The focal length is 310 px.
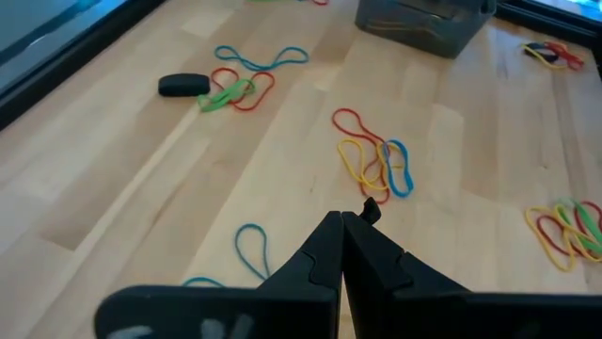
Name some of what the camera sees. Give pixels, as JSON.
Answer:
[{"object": "blue band", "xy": [251, 250]}]

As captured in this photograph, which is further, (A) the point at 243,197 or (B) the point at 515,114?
(B) the point at 515,114

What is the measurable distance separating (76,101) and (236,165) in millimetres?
196

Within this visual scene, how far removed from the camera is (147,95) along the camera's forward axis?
35.6 cm

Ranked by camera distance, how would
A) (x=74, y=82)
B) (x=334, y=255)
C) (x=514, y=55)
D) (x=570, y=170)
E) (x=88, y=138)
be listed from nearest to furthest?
(x=334, y=255) < (x=88, y=138) < (x=74, y=82) < (x=570, y=170) < (x=514, y=55)

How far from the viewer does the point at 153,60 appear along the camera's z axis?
38.7cm

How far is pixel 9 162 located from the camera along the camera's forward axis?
0.288 meters

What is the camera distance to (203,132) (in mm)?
341

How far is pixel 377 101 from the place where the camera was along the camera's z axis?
411 mm

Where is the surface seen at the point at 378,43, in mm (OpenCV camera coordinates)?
(119, -204, 481)

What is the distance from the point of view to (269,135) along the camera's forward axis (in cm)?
35.3

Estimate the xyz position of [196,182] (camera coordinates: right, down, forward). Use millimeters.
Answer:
(-109, 10, 307)

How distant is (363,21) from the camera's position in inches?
18.96

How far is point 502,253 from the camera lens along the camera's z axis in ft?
1.039

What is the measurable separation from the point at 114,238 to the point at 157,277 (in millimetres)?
54

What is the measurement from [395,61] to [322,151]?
0.713 ft

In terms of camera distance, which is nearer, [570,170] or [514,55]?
[570,170]

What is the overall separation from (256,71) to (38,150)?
254 mm
